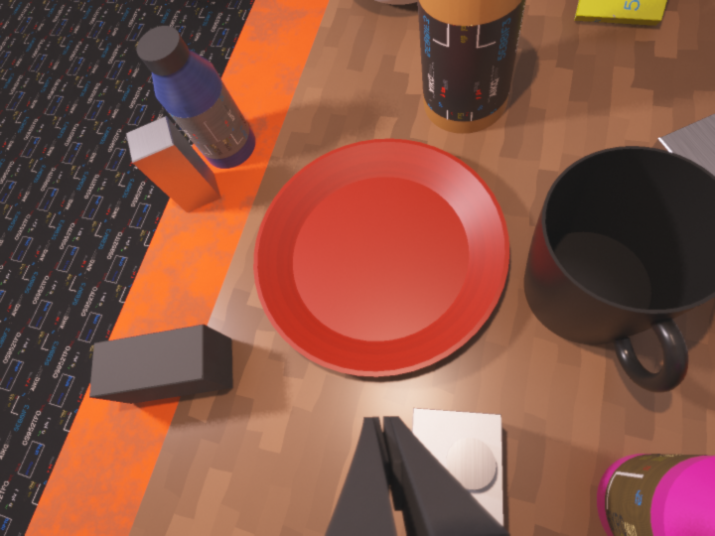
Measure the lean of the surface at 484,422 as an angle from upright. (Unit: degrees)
90

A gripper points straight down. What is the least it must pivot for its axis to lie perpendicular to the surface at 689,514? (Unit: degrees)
57

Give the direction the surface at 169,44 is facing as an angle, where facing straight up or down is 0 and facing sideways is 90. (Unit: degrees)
0

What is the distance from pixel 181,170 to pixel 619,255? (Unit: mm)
314

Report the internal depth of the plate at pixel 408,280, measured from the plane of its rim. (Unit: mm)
14

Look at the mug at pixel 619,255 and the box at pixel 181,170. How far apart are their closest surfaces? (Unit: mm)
242

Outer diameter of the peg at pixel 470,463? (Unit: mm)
23

